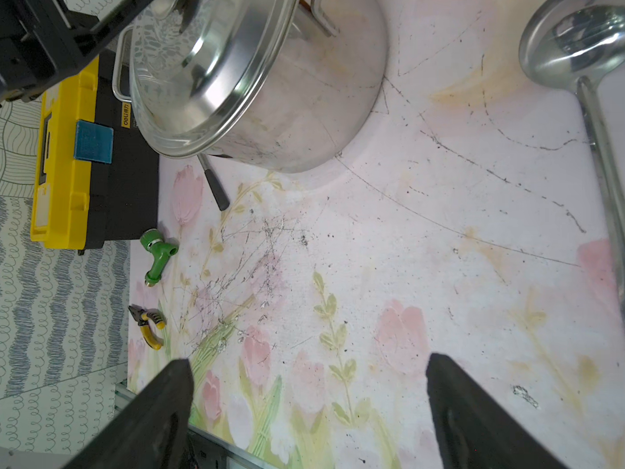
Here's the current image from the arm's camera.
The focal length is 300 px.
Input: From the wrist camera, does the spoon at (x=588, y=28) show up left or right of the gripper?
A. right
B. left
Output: A
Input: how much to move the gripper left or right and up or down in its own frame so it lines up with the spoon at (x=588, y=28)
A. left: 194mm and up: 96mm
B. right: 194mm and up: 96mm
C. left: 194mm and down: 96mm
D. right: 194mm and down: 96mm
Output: B
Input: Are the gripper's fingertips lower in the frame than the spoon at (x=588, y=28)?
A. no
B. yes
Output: B
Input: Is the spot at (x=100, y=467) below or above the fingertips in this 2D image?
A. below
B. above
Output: A
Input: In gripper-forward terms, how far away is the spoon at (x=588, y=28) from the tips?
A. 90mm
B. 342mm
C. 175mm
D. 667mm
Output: C
